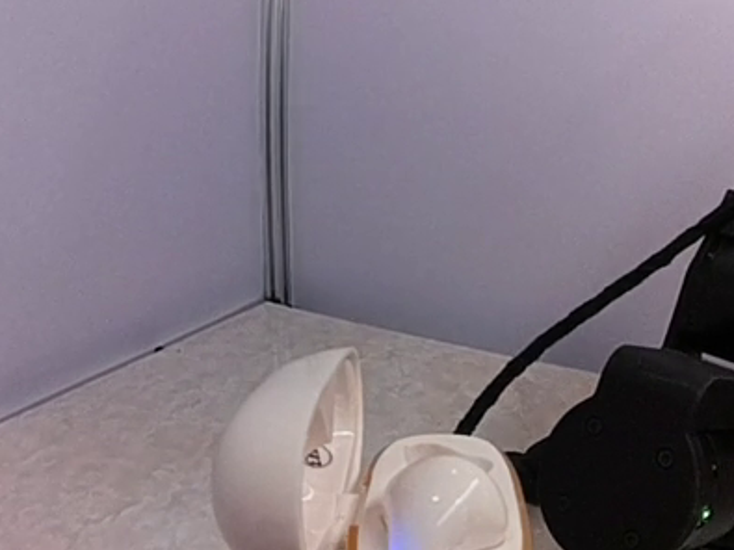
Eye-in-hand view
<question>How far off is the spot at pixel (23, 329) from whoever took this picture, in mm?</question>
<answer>Approximately 652mm.</answer>
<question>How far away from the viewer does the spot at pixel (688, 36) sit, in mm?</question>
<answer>Looks like 641mm.</answer>
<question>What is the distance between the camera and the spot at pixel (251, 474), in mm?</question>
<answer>It's about 72mm away.</answer>
